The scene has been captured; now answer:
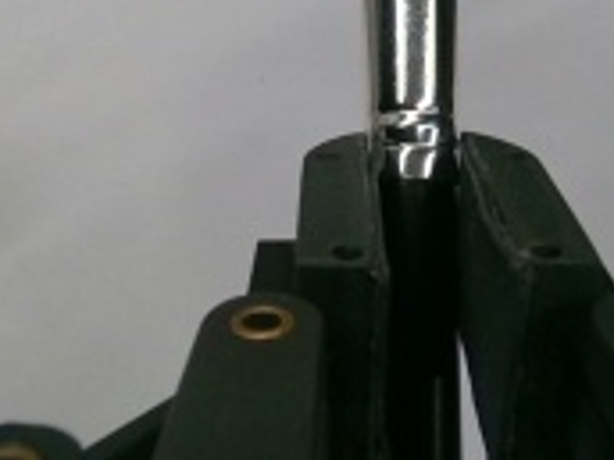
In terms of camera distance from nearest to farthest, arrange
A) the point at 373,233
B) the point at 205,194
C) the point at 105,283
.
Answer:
1. the point at 373,233
2. the point at 105,283
3. the point at 205,194

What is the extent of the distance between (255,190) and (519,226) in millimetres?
189

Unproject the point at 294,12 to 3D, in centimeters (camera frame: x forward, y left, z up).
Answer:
(32.4, 0.5, 9.3)

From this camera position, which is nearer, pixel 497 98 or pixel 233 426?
pixel 233 426

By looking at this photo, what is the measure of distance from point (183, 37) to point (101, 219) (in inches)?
3.78

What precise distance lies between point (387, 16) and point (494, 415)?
0.151 ft

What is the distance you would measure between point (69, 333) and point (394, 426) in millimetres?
159

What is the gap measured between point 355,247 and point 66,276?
0.591 ft

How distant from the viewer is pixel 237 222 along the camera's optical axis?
0.25m

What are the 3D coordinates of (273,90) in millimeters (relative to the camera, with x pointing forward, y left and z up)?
(293, 13, 53)

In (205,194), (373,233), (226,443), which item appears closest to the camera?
(226,443)

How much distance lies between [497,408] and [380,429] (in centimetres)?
1.2

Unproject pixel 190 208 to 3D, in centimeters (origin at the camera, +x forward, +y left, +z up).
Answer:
(25.5, 3.8, 0.7)

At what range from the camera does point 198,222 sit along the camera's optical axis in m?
0.25

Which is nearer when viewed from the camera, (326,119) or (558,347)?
(558,347)

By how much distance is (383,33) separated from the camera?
89 millimetres

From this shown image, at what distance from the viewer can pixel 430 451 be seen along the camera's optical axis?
0.09 m

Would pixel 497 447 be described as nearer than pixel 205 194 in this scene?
Yes

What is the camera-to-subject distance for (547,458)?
0.08 m

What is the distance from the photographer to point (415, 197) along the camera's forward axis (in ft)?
0.29

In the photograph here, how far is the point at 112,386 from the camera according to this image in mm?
216

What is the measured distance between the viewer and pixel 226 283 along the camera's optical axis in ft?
0.78

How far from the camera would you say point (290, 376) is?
0.206ft
